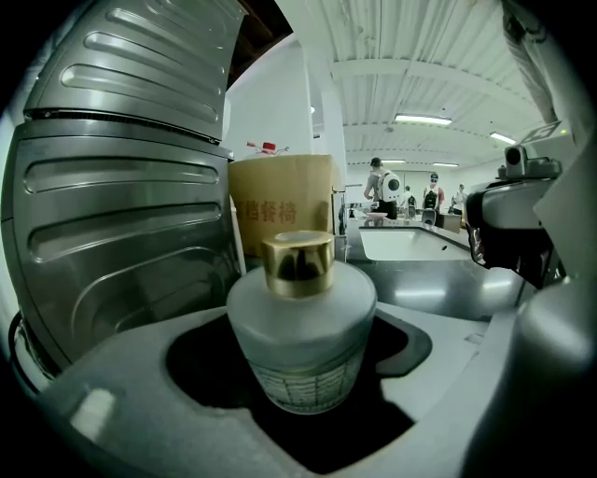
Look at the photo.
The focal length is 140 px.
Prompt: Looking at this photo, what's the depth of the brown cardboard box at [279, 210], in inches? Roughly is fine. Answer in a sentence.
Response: The distance between the lens and the brown cardboard box at [279, 210] is 22 inches.

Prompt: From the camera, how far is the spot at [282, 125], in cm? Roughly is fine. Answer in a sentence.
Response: Along the camera's viewing axis, the spot at [282, 125] is 97 centimetres out.

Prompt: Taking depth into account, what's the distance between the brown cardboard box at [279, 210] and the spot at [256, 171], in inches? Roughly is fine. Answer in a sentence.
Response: The direct distance between the brown cardboard box at [279, 210] and the spot at [256, 171] works out to 8 inches.

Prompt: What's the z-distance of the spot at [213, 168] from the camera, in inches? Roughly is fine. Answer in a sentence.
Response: The estimated depth of the spot at [213, 168] from the camera is 12 inches.

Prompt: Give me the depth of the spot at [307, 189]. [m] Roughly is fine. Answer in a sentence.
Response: Relative to the camera, the spot at [307, 189] sits at a depth of 0.50 metres.

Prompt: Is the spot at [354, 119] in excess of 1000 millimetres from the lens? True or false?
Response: true

